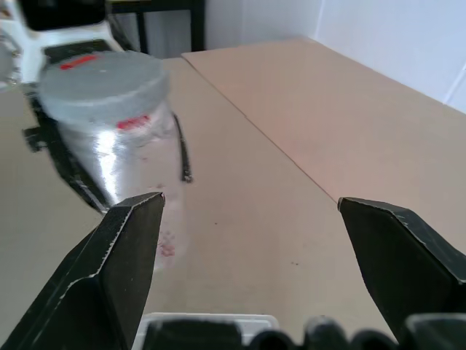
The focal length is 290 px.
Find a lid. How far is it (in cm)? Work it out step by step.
Position in the image: (97, 89)
Edges: (39, 98), (167, 79)
Size in pixels = √((167 - 39)² + (98 - 79)²) = 129 px
Actual size ≈ 5.1 cm
Depth = focal length · actual size / size in pixels = 290 · 5.1 / 129 = 11.5 cm
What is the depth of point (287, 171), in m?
0.38
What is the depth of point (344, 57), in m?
0.76
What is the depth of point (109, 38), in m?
0.17
